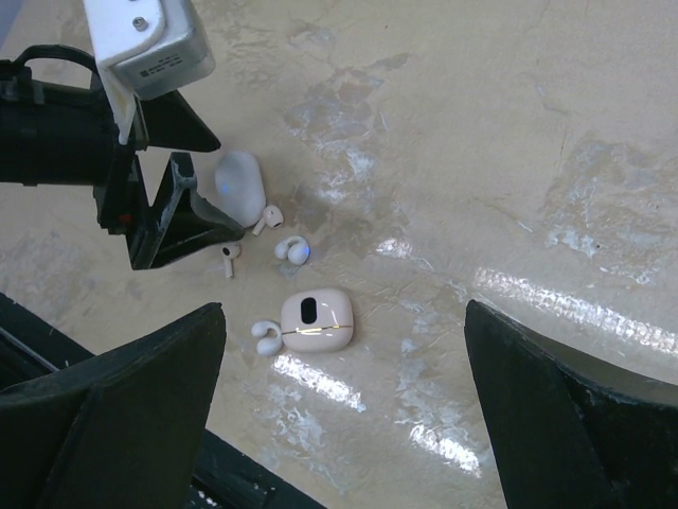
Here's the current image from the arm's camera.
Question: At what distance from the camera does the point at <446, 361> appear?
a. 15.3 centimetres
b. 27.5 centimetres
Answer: b

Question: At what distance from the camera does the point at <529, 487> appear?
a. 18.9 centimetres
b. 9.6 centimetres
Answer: b

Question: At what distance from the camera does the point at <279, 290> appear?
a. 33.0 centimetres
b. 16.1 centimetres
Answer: a

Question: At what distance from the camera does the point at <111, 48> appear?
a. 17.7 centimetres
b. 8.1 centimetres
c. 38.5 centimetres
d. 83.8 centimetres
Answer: a

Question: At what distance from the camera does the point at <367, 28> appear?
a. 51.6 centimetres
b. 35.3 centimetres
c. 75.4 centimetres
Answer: b

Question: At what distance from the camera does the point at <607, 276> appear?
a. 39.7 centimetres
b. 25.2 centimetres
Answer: b

